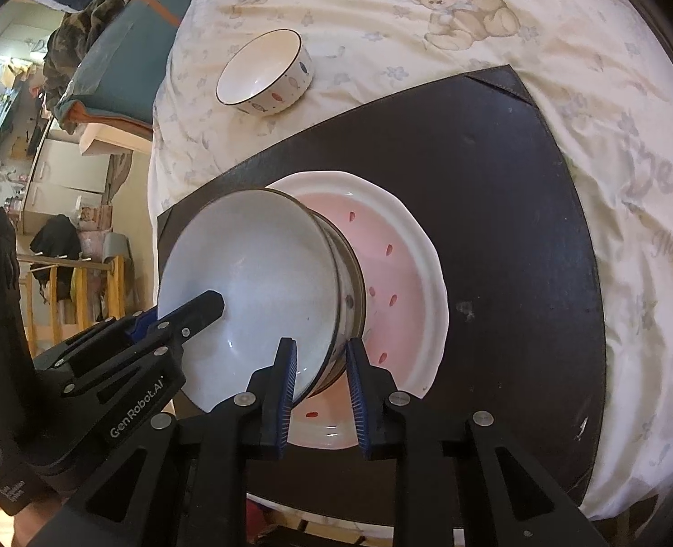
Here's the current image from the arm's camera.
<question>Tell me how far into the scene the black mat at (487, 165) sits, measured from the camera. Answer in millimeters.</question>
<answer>173 millimeters.</answer>
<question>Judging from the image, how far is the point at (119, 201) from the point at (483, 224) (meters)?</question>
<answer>2.295 meters.</answer>
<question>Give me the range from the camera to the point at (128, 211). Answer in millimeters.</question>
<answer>1466 millimeters.</answer>
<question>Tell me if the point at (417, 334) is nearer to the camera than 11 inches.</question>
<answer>Yep.</answer>
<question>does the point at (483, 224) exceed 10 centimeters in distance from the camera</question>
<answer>Yep.</answer>
